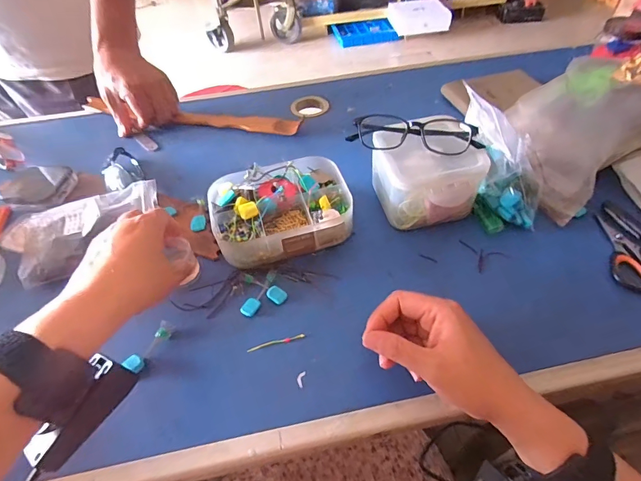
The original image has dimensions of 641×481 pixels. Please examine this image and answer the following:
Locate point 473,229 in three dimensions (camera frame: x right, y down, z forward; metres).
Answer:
(0.176, -0.012, 0.424)

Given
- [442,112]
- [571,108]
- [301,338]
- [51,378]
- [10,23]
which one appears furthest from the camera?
[10,23]

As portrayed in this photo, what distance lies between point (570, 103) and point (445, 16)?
7.774ft

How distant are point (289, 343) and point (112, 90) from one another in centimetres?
47.3

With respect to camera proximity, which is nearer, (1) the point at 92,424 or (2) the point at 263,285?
(1) the point at 92,424

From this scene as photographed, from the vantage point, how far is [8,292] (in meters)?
0.40

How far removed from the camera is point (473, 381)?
26.6cm

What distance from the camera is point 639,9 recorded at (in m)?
0.67

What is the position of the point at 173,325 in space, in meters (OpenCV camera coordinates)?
(-0.143, 0.083, 0.367)

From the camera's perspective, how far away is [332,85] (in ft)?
2.21

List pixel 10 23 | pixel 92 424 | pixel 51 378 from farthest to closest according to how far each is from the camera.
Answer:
pixel 10 23 > pixel 92 424 > pixel 51 378

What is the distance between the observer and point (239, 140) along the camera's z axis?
56.8cm

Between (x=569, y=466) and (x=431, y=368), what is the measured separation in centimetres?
11.1

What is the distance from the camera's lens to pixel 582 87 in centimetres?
45.1

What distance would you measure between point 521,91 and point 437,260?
319 mm

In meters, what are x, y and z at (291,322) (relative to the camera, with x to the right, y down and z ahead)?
(-0.028, 0.080, 0.363)

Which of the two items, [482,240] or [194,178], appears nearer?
[482,240]

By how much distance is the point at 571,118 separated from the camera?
442mm

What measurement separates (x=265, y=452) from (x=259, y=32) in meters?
2.75

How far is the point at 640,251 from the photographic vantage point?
1.265 ft

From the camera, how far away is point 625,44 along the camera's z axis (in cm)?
58.2

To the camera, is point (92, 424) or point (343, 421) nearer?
point (92, 424)

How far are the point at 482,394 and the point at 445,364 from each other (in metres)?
0.03
